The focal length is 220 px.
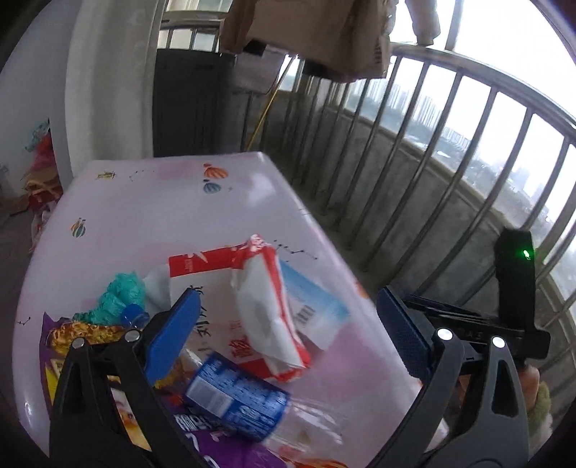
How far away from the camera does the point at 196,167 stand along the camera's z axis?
20.27 inches

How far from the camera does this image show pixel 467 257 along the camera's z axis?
0.642 meters

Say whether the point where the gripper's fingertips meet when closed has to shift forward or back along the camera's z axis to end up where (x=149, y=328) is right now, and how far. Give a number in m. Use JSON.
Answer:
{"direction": "back", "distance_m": 0.062}

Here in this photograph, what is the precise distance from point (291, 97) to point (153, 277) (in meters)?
1.632

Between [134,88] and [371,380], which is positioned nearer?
[371,380]

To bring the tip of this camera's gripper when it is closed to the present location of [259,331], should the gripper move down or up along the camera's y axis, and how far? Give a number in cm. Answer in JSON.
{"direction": "down", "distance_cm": 3.6}

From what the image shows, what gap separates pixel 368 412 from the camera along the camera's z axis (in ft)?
0.612

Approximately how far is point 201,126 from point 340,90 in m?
0.845

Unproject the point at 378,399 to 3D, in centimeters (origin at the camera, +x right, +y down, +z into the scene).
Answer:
(11.2, 21.0, 20.0)

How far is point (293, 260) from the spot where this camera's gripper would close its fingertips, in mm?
224

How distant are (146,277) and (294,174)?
1447 millimetres

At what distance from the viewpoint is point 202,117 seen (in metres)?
0.786

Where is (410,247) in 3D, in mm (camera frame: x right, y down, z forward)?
(520, 65, 842)

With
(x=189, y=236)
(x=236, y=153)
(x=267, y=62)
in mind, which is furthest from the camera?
(x=267, y=62)

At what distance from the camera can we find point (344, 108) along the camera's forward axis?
3.649 feet

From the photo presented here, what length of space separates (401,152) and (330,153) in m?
0.527

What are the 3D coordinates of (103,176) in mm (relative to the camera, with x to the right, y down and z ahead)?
(-466, -140, 399)

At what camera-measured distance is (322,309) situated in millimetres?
259

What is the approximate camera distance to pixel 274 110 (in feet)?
4.918

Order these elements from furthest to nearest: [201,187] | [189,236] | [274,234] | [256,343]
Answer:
[201,187], [274,234], [189,236], [256,343]

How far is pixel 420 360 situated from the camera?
0.062m

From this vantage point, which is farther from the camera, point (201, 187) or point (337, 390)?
point (201, 187)

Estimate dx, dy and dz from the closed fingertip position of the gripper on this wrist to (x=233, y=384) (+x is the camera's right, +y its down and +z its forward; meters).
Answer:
(-0.044, 0.087, 0.013)

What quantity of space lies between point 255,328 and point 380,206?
100.5cm

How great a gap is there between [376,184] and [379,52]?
0.656 m

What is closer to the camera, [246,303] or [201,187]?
[246,303]

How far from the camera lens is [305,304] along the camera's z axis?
258 millimetres
